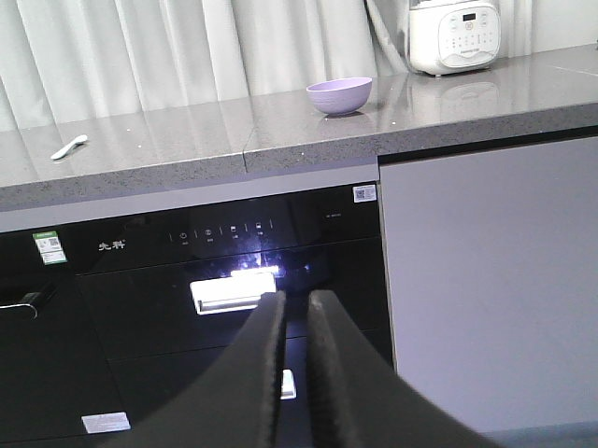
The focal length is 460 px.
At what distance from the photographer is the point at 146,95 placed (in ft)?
4.51

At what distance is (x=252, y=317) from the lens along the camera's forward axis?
101mm

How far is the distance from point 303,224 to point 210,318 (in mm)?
277

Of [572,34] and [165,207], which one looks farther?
[572,34]

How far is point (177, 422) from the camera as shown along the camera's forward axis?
0.207 ft

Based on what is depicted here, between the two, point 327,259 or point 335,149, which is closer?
point 335,149

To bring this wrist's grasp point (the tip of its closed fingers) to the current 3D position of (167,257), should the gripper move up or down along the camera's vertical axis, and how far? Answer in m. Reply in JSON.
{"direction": "down", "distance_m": 0.060}

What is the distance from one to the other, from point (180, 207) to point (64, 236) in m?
0.23

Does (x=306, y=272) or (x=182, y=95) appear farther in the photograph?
(x=182, y=95)

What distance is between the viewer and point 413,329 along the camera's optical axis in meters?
0.93

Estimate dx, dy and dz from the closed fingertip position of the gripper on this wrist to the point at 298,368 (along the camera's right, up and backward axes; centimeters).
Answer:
(0.2, -30.4, -85.6)

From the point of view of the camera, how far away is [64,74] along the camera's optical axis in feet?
4.48

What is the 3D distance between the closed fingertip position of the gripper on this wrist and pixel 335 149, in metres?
0.67

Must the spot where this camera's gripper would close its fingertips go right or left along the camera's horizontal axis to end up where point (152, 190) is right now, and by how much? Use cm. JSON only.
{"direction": "left", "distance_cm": 25.5}

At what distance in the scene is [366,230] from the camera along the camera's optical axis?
85.1 cm

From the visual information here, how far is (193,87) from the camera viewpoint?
1.37 m

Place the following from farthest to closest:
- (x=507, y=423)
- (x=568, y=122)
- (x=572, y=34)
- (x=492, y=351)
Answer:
(x=572, y=34), (x=507, y=423), (x=492, y=351), (x=568, y=122)

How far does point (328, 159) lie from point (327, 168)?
23 millimetres

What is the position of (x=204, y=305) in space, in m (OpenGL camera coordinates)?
(-0.185, -0.191, -0.917)

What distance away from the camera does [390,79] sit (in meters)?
1.27

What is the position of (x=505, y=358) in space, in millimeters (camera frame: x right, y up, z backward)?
(425, -307, -958)

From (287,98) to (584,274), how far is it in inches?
30.95

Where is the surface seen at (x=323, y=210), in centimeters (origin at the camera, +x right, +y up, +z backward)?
(4.7, -0.2, -83.7)

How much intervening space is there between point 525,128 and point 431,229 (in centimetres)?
22.7

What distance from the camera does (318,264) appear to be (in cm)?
88.0

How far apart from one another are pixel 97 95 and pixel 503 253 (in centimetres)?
118.7

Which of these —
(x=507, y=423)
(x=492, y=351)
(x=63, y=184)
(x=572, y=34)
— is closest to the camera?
(x=63, y=184)
